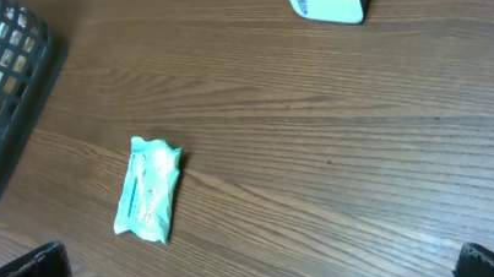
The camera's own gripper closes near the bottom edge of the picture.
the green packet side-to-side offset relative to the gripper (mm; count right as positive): -132
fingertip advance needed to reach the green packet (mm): 345
